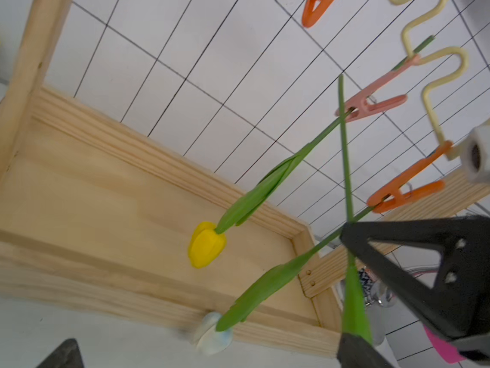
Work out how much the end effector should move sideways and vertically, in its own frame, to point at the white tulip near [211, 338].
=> The sideways and vertical offset from the gripper's axis to the white tulip near [211, 338] is 0.7 centimetres right and 19.0 centimetres down.
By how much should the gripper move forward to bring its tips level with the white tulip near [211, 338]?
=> The axial distance from the jaws to the white tulip near [211, 338] is 14.4 centimetres.
